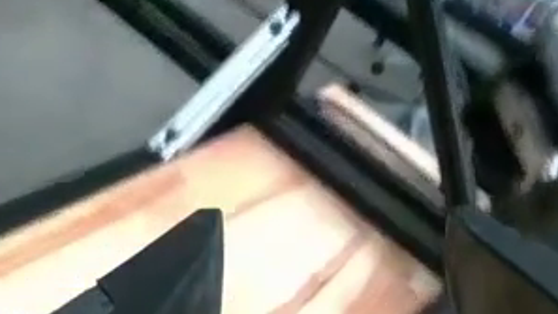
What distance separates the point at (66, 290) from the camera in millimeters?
It's about 323 millimetres away.
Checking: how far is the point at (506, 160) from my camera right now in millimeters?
Roughly 232 millimetres.
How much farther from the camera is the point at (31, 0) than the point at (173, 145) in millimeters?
Roughly 1690 millimetres farther from the camera.
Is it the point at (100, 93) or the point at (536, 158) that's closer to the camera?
The closer one is the point at (536, 158).
